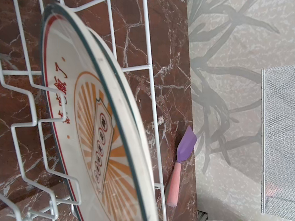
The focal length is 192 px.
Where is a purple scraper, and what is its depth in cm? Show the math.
Position in the image: (181, 157)
Edges: (168, 205), (191, 128)
Apparent size = sqrt((191 - 168)^2 + (205 - 128)^2) = 80 px
True size ≈ 20.2 cm
Distance = focal length * true size / apparent size = 192 * 20.2 / 80 = 48.5 cm
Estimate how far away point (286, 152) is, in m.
0.52
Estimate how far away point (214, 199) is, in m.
0.69
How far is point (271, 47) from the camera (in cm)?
51.8
